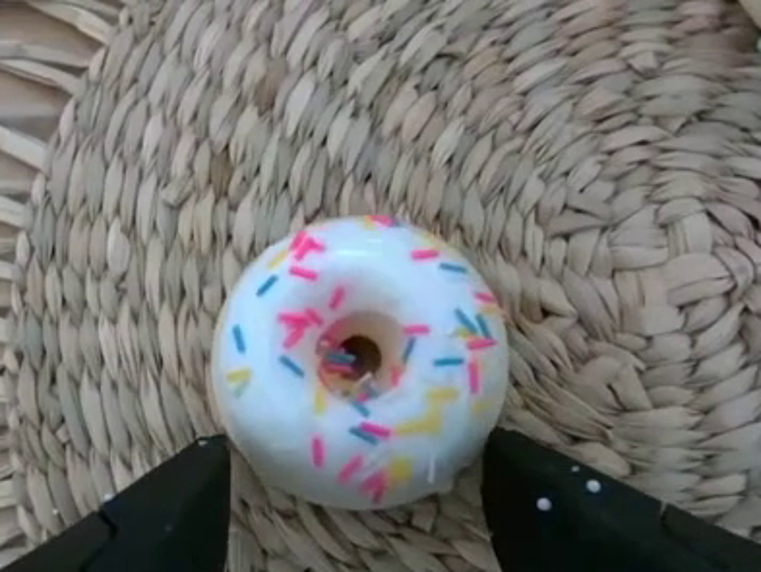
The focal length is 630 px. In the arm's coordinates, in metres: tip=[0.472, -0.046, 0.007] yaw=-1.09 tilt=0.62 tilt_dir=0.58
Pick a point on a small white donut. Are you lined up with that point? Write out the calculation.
Small white donut: pixel (359, 349)
Going straight down, the gripper lands at: (351, 448)
Error right in the image ≈ 0.001 m
Error up in the image ≈ 0.014 m
Image right, in the arm's axes = (cos(yaw), sin(yaw)) = (cos(-1.09), sin(-1.09)) = (0.462, -0.887)
Image up, in the arm's axes = (-sin(yaw), cos(yaw)) = (0.887, 0.462)
Move = error right × image right + error up × image up = 0.001 × (0.462, -0.887) + 0.014 × (0.887, 0.462) = (0.013, 0.006) m
Target = tip + move = (0.472, -0.046) + (0.013, 0.006) = (0.485, -0.040) m
Length of the move = √(0.013² + 0.006²) = 0.014 m
Lined up (within 0.02 m)? 0.014 < 0.02, so yes
